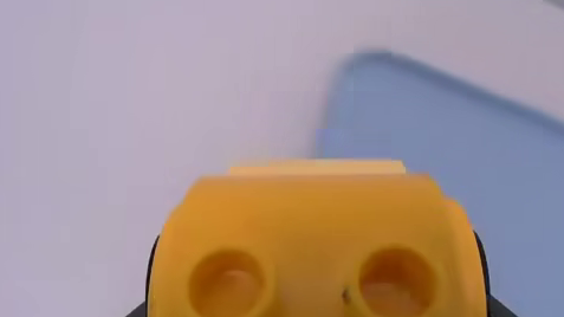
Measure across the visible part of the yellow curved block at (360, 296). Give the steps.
True size ≈ 5.2 cm
Edges: (149, 296), (484, 296)
Apparent size = 484 − 149 = 335 px
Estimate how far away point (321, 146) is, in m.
0.272
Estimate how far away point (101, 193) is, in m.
0.228
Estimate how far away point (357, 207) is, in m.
0.071
